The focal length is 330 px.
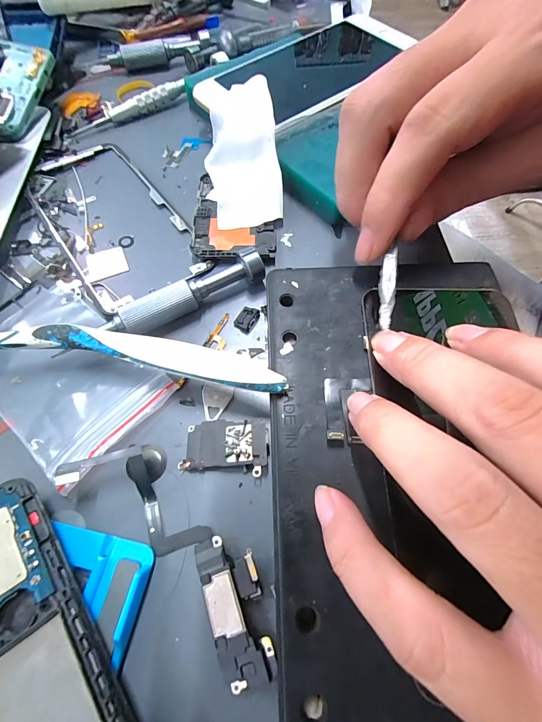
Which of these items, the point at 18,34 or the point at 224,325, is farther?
the point at 18,34

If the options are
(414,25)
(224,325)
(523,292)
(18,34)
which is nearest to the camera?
(224,325)

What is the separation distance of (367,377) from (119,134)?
246 mm

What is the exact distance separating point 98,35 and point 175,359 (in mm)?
353

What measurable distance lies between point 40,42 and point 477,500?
439 mm

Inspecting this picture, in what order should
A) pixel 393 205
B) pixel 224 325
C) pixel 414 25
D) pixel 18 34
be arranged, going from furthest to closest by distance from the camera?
1. pixel 414 25
2. pixel 18 34
3. pixel 224 325
4. pixel 393 205

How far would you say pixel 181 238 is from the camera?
19.2 centimetres

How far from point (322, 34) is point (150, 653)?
0.367 m

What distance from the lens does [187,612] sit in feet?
0.375

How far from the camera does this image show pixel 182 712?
103 millimetres

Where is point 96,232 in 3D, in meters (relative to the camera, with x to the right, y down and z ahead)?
(-0.103, -0.076, 0.195)

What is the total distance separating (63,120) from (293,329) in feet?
0.793

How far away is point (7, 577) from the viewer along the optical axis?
104mm

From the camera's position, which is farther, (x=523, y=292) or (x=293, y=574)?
(x=523, y=292)

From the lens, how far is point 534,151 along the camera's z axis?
0.135 m

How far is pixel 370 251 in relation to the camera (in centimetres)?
14.2

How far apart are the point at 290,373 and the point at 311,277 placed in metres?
0.051

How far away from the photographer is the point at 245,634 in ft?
0.351

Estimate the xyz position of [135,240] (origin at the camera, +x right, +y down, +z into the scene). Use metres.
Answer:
(-0.079, -0.070, 0.193)

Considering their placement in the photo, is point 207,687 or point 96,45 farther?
point 96,45

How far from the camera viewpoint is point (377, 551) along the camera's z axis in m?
0.089

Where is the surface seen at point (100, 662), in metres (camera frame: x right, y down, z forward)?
(-0.051, 0.091, 0.099)

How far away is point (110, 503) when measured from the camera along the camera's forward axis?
0.131 metres
